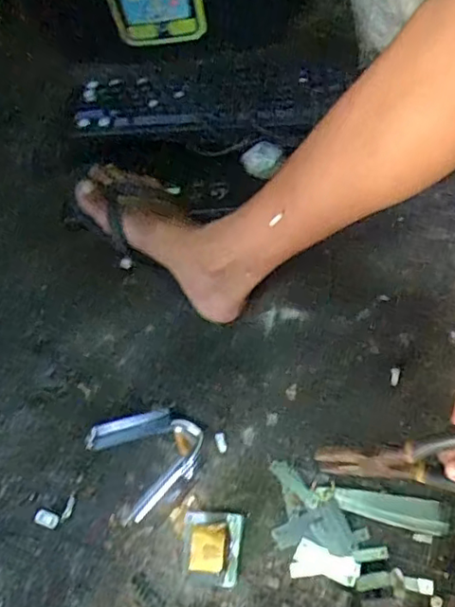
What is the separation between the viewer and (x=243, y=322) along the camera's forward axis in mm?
724

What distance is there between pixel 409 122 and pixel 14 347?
1.773ft

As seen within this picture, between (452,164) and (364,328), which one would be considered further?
(364,328)

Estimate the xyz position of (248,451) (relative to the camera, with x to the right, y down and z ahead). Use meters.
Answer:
(0.024, 0.163, 0.671)

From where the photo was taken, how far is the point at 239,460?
668 mm

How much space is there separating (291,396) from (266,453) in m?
0.069

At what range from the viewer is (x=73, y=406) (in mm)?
709

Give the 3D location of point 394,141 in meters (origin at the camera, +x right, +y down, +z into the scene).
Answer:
(0.133, -0.129, 0.461)

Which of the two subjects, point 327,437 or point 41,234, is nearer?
point 327,437

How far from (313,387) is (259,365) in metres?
0.068

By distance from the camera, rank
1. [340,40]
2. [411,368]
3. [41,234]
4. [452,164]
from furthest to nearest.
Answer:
[340,40]
[41,234]
[411,368]
[452,164]

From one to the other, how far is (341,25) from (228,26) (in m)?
0.204

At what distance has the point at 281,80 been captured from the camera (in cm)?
77.0

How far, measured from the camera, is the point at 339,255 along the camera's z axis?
2.443 ft

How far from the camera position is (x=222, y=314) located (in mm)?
695

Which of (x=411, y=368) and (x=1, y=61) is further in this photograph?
(x=1, y=61)

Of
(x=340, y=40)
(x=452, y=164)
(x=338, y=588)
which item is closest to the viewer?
(x=452, y=164)

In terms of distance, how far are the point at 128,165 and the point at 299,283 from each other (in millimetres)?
263

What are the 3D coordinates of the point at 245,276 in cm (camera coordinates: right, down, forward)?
(2.0, -2.9, 64.6)

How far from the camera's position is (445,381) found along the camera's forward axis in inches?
26.47

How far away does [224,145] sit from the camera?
2.498ft

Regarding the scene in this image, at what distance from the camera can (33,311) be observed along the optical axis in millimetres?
765

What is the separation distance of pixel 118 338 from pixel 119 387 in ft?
0.192
